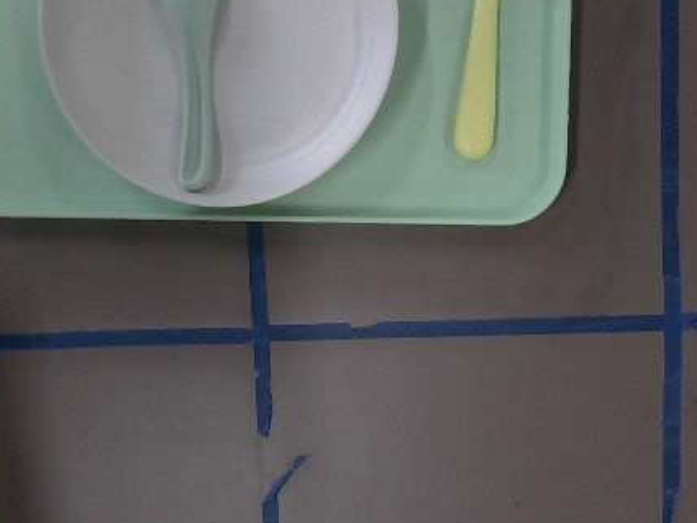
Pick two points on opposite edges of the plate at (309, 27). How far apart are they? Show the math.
Real span ≈ 19.4 cm
Opposite edges: (41, 56), (394, 56)
Span in the image = 394 - 41 = 353 px
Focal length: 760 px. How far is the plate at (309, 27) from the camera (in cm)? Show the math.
Depth = focal length × real span / span in the image = 760 × 19.4 / 353 = 41.8 cm
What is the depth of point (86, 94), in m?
0.438
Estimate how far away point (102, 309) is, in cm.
46.0
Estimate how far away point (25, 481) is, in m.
0.475
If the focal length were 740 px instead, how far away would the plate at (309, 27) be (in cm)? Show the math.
Depth = focal length × real span / span in the image = 740 × 19.4 / 353 = 40.7 cm
